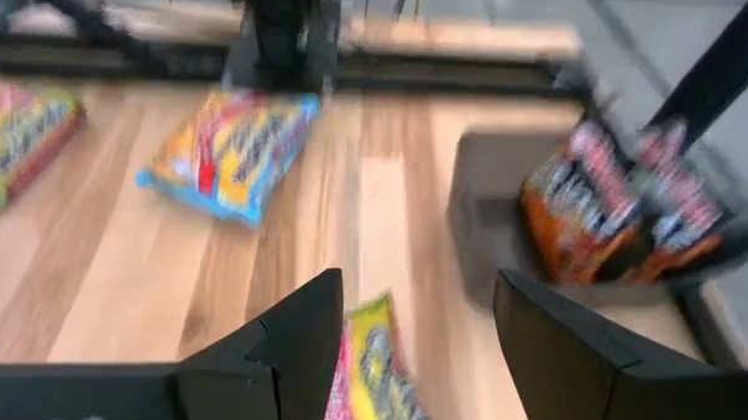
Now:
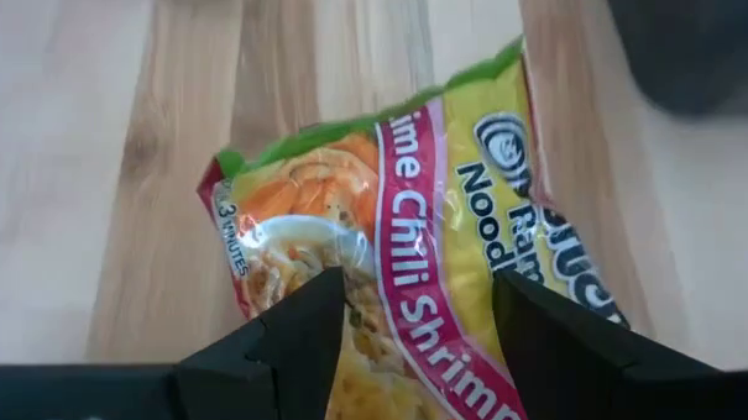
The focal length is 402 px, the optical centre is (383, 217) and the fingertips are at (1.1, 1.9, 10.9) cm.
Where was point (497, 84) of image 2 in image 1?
[374, 316]
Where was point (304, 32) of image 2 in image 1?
[290, 259]
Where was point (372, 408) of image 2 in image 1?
out of view
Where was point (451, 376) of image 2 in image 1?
out of view
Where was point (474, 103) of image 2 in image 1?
[367, 321]
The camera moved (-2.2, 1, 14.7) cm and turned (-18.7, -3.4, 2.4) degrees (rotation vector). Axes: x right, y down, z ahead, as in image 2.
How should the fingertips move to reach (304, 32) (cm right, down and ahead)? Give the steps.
Match in image 1: (290, 259)
Lens distortion: small
Without the rotation = (290, 259) rotated by (18.7, 3.4, -2.4) degrees = (313, 130)
Disparity in y = 130 - 32 = 98 px
Pixels from centre = 130 - 217 = -87 px
Depth = (focal length * move down - pixels from centre * move ahead) / disparity = (402 * 1 - (-87) * 14.7) / 98 = (402 - (-1278.9)) / 98 = 1680.9 / 98 = 17.2 cm
Right of the camera = (x - centre x) * depth / focal length = (304 - 383) * 17.2 / 402 = -3.4 cm
Down from the camera = (y - centre y) * depth / focal length = (32 - 217) * 17.2 / 402 = -7.9 cm
From the fingertips = (right, down, depth) - fingertips = (-3.4, -7.9, 17.2) - (1.1, 1.9, 10.9) = (-4.5, -9.8, 6.3) cm
Between the fingers? no
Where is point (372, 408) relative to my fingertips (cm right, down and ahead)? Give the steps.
Match in image 1: out of view, so can't triangulate
Estimated depth: about 9.3 cm
Right of the camera = (x - centre x) * depth / focal length = (372 - 383) * 9.3 / 402 = -0.3 cm
Down from the camera = (y - centre y) * depth / focal length = (408 - 217) * 9.3 / 402 = 4.4 cm
From the fingertips = (right, down, depth) - fingertips = (-0.3, 4.4, 9.3) - (1.1, 1.9, 10.9) = (-1.4, 2.5, -1.6) cm
Between the fingers? no
